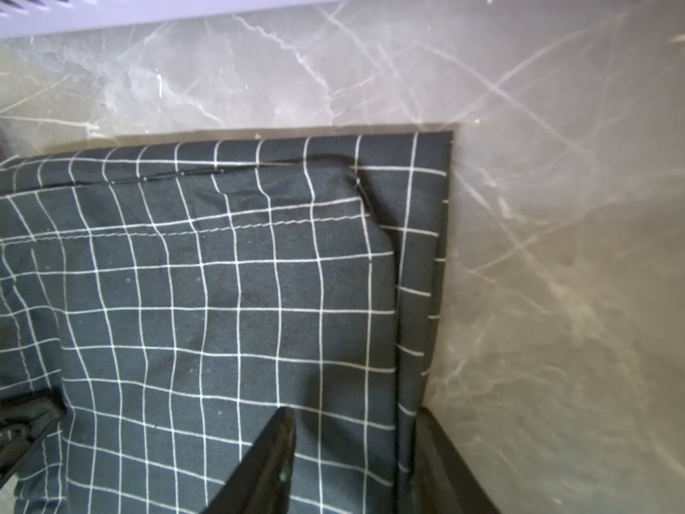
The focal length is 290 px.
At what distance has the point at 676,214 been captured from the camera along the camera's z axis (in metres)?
0.072

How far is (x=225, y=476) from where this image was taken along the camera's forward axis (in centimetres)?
11.6

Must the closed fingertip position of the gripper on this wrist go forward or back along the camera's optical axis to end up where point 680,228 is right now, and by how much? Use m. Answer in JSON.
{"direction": "back", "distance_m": 0.023}

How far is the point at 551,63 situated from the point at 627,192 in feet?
0.127

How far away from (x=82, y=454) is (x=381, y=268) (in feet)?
0.572

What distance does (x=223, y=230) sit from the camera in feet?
0.361

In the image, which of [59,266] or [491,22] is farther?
[59,266]

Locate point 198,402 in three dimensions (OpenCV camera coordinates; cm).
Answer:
(-5.8, 5.5, 11.7)

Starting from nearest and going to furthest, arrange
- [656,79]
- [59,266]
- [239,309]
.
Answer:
1. [656,79]
2. [239,309]
3. [59,266]

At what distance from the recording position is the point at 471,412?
91 millimetres

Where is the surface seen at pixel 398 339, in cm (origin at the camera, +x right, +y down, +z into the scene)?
(1.8, 2.5, 9.2)

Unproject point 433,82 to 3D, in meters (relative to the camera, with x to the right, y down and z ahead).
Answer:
(0.028, -0.051, 0.090)

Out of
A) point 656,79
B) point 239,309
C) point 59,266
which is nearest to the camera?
point 656,79

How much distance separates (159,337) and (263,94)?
0.102 meters

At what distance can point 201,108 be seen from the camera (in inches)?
4.68

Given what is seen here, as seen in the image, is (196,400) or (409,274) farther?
(196,400)

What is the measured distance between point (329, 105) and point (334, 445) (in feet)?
0.360

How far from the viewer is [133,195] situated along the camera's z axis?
0.121 m

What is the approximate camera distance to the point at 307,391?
0.102 meters

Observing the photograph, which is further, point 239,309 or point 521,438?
point 239,309

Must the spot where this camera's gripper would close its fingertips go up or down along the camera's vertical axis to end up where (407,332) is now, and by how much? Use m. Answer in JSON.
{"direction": "up", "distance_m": 0.029}

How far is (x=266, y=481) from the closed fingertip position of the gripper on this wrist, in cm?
3.1

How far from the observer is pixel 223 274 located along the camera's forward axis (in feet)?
0.366

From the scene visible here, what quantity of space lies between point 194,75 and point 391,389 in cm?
13.6

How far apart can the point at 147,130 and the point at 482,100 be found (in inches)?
5.33

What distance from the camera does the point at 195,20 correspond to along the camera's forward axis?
0.118 m

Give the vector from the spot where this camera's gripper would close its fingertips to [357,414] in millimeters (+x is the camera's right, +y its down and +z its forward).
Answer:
(3, -2, 1)
